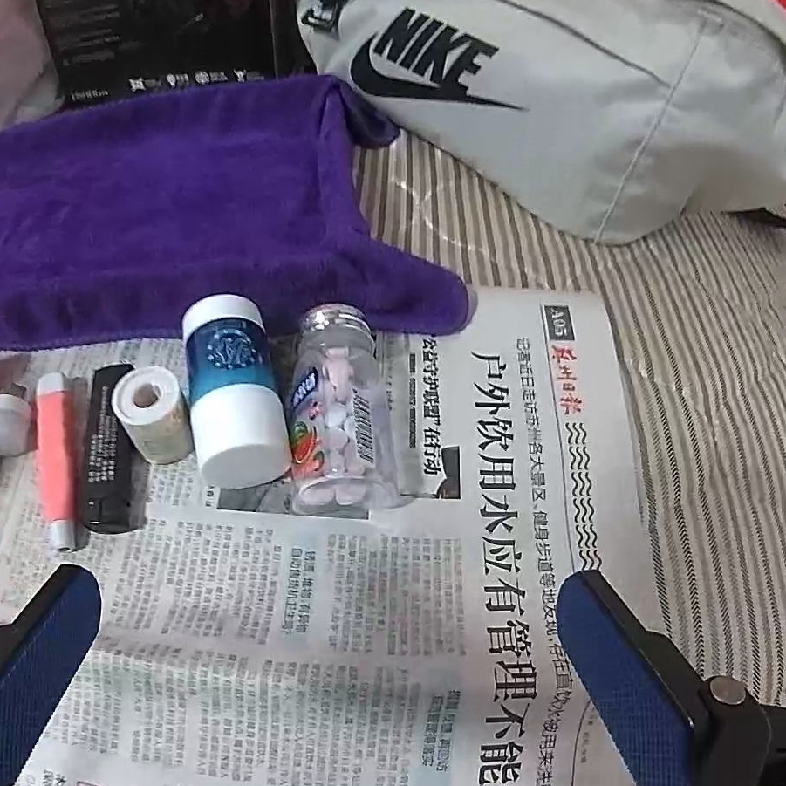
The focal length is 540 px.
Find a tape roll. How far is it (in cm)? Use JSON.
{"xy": [152, 413], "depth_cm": 19.8}
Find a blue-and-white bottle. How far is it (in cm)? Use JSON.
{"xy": [230, 392], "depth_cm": 19.4}
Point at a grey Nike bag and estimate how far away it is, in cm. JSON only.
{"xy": [581, 78], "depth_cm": 21.0}
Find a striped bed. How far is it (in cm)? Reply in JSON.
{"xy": [755, 383], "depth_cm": 23.0}
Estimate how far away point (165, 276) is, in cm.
22.5
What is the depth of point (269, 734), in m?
0.156
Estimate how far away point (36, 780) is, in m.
0.142
